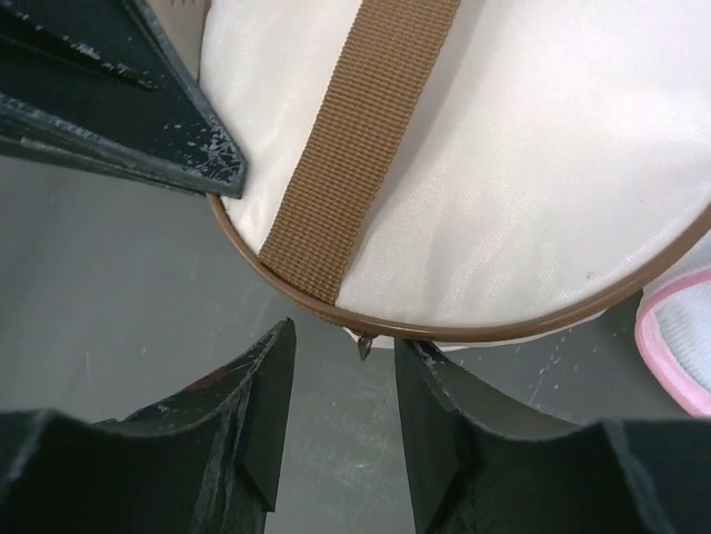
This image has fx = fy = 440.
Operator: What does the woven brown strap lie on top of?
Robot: The brown strap lies across the white fabric.
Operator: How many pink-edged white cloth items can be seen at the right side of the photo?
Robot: There is one white cloth item with a pink edge.
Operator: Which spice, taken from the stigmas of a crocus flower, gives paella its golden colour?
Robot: Saffron
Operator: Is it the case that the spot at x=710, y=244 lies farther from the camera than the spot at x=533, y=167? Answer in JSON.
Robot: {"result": true}
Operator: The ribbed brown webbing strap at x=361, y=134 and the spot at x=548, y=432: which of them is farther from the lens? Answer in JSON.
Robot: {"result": "ribbed brown webbing strap at x=361, y=134"}
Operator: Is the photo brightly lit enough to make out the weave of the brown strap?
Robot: Yes, the light is good enough to see the strap's weave clearly.
